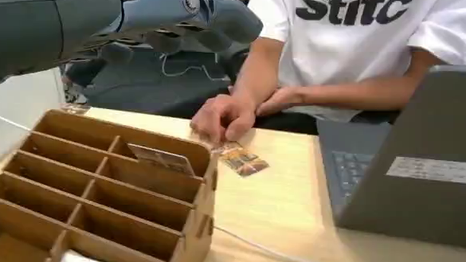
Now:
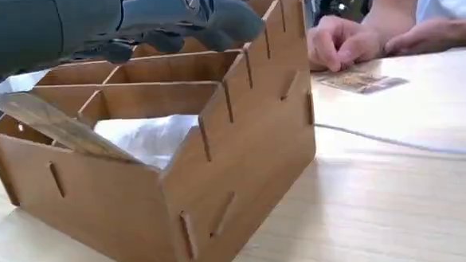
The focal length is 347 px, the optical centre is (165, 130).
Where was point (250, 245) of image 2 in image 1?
out of view
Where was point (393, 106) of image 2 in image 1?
[258, 196]
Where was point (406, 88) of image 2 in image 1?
[267, 176]
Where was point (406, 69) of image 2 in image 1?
[269, 151]
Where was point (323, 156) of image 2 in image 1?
[214, 250]
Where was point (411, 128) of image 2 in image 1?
[267, 225]
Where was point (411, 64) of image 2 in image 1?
[272, 146]
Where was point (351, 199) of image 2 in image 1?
out of view
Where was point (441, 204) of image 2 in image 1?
out of view
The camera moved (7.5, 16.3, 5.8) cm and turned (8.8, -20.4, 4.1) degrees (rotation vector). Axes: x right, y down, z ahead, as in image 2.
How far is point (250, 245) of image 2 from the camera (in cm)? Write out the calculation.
Same point in image 1: out of view, so can't triangulate
Depth by eye ~ 19.3 cm
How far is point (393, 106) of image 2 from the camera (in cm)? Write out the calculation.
Same point in image 1: (258, 196)
Lens distortion: small
With the camera's turn undone = (258, 196) rotated by (-8.8, 20.4, -4.1) degrees = (429, 259)
Shift in y = 259 - 106 = 153 px
Pixels from centre = 259 - 130 = 129 px
Depth = (focal length * move down - pixels from centre * move ahead) / shift = (347 * 16.3 - 129 * 5.8) / 153 = (5656.1 - 748.2) / 153 = 4907.9 / 153 = 32.1 cm
